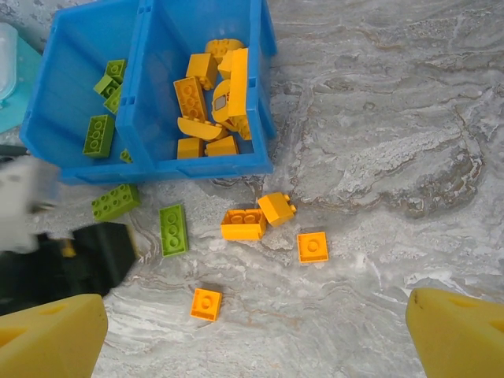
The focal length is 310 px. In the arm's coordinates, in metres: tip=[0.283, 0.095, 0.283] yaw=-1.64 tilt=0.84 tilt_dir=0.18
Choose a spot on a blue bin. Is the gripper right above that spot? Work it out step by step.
Blue bin: pixel (154, 33)
Where the gripper would land: (322, 304)
Error right in the picture ~ -0.170 m
Error up in the picture ~ 0.326 m
Picture right, in the arm's axes = (cos(yaw), sin(yaw)) = (cos(-1.64), sin(-1.64)) = (-0.069, -0.998)
Picture up, in the arm's axes = (-sin(yaw), cos(yaw)) = (0.998, -0.069)
Move = error right * picture right + error up * picture up = -0.170 * (-0.069, -0.998) + 0.326 * (0.998, -0.069) = (0.337, 0.147) m
New position = tip + move = (0.283, 0.095) + (0.337, 0.147) = (0.620, 0.242) m
Length of the move = sqrt(0.337**2 + 0.147**2) = 0.368 m
Lined up (within 0.02 m)? 0.368 >= 0.02, so no
